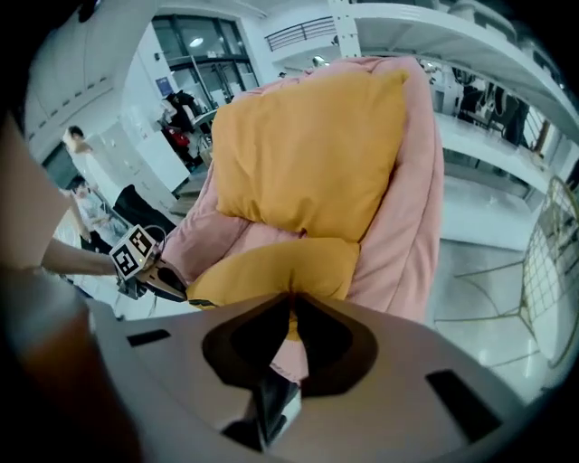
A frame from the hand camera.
Give me the difference in range between the spot at 365,252 and the spot at 414,291, the first being farther. Answer in a sentence.
Depth difference is 7.1 centimetres.
Depth estimate for the spot at 282,212, please. Answer in a sentence.
I'd say 28.2 centimetres.
Depth estimate for the spot at 255,228, please. Answer in a sentence.
It's 48.2 centimetres away.
